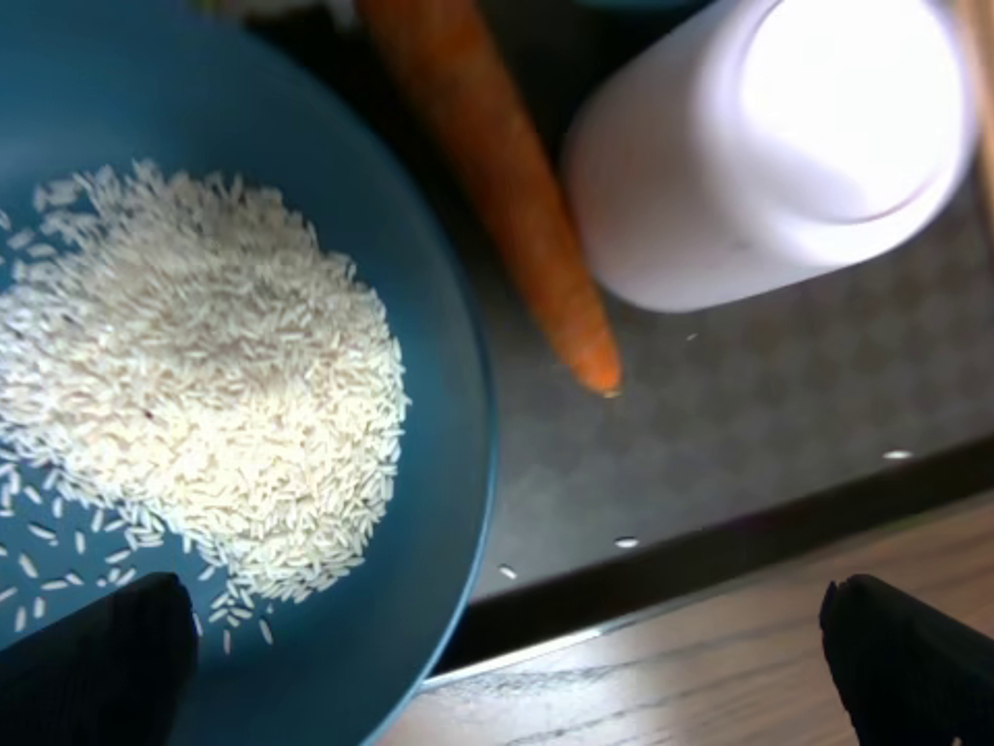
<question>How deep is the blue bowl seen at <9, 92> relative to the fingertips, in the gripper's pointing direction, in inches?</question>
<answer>around 4.4 inches</answer>
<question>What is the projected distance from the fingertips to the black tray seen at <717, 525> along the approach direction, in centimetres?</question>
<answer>around 10.3 centimetres</answer>
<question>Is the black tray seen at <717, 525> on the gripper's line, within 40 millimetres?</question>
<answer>no</answer>
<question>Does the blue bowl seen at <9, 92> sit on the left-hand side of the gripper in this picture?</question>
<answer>yes</answer>
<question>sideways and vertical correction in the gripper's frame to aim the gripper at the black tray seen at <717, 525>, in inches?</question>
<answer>right: 2.7 inches / down: 2.6 inches</answer>
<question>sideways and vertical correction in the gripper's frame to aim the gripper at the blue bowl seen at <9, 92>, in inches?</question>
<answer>left: 4.9 inches / up: 2.5 inches</answer>
